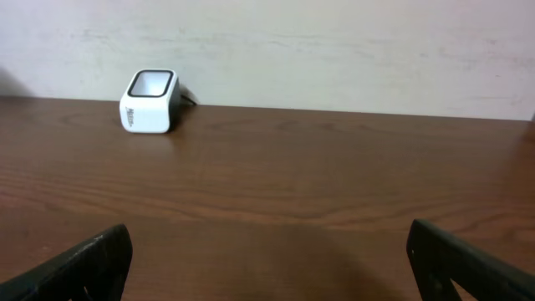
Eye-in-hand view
To be in line with the scanner, the fingertips should slide 203mm to the left.
